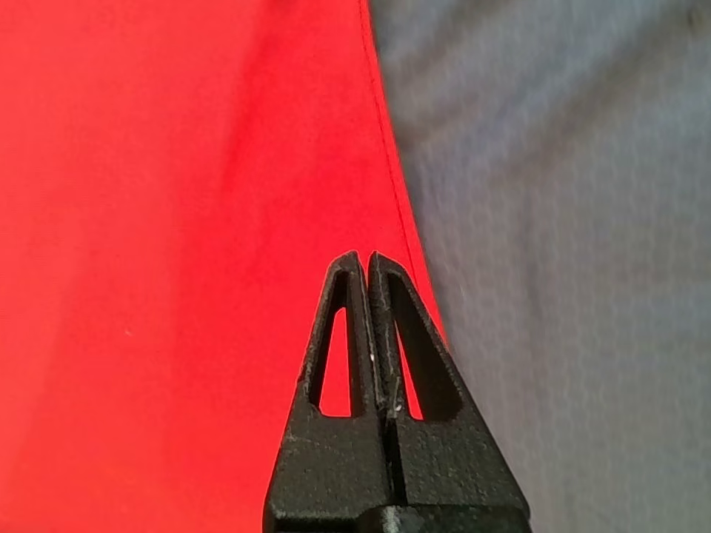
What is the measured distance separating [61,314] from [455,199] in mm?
230

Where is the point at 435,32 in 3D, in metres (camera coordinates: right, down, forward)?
(0.030, -0.089, 0.183)

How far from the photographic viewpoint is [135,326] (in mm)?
252

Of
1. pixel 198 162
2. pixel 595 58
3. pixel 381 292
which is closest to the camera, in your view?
pixel 381 292

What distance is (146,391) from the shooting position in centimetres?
26.0

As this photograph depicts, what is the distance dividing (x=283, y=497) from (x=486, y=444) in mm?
33

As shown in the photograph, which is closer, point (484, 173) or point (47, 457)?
point (484, 173)

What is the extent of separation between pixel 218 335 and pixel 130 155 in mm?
102

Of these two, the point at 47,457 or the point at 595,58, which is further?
the point at 47,457

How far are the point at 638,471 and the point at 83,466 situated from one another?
1.007 ft

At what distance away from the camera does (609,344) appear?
0.593 feet

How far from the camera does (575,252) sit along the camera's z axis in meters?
0.177

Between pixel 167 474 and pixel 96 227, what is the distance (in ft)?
0.488

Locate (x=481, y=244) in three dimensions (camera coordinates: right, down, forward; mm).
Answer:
(49, -9, 188)

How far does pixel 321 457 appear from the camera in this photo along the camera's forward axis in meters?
0.074

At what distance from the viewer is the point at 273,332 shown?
22.9 centimetres

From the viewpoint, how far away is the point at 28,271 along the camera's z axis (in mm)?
271

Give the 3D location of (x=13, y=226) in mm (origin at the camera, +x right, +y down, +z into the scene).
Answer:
(-203, -24, 269)

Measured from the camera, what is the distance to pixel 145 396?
26.2 cm

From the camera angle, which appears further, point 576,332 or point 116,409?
point 116,409

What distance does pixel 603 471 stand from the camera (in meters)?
0.194

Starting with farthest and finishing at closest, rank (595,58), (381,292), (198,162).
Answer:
(198,162)
(595,58)
(381,292)

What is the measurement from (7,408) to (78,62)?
0.750 ft
